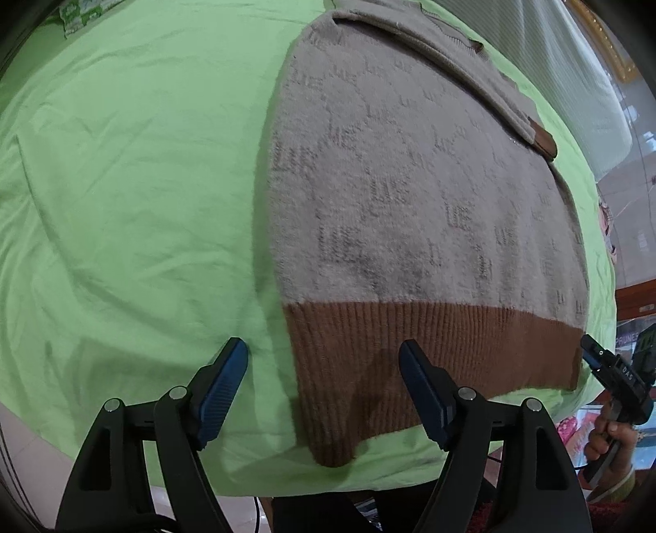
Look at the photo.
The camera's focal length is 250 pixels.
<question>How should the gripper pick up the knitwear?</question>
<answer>Pinch the fabric gently with the padded jaws and lift slowly so the knit doesn't snag or stretch.</answer>
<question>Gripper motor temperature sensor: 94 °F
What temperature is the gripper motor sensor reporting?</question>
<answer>The gripper motor sensor reports 94 °F.</answer>
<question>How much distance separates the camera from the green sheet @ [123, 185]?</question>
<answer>11.4 cm</answer>
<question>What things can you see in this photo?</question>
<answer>I can see a knitted garment, a green sheet, black gripper jaws with blue pads, and a hand holding a black device.</answer>
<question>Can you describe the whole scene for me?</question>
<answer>A beige-grey knitted garment with a brown ribbed band lies on a light green sheet. Black gripper jaws with blue pads reach in from the bottom edge, and at the lower right a person's hand holds another black device. A shiny tiled floor shows at the upper right.</answer>
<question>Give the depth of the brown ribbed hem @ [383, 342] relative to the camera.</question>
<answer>14.7 cm</answer>
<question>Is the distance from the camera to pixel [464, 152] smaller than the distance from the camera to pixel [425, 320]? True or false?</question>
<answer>false</answer>
